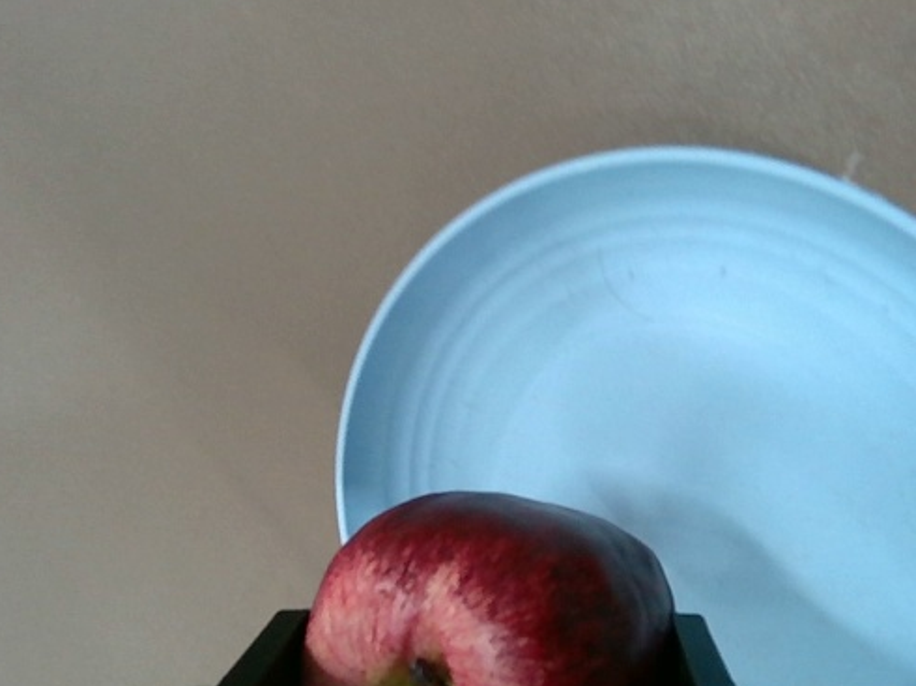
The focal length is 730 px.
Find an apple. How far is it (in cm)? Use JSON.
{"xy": [488, 634], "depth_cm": 11.8}
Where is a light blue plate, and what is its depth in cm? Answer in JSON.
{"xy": [713, 350], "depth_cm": 18.1}
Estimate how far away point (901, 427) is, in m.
0.16
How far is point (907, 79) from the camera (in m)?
0.16
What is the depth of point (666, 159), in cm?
16.5
